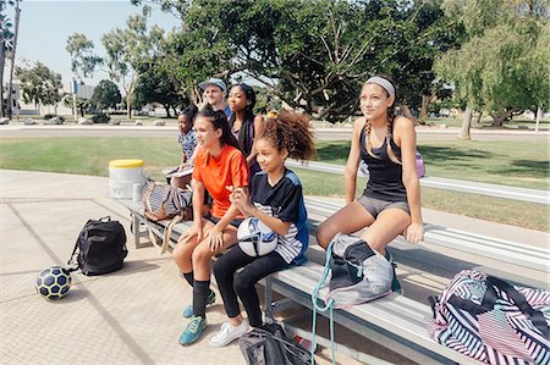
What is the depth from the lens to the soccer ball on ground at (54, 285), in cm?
349.6
